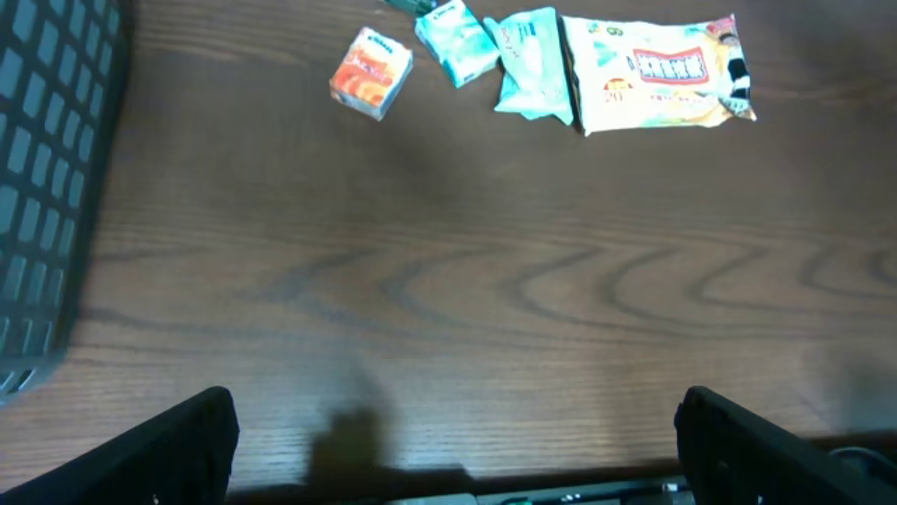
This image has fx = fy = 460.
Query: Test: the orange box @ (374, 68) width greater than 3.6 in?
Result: Nope
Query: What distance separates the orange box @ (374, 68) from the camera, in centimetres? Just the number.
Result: 41.6
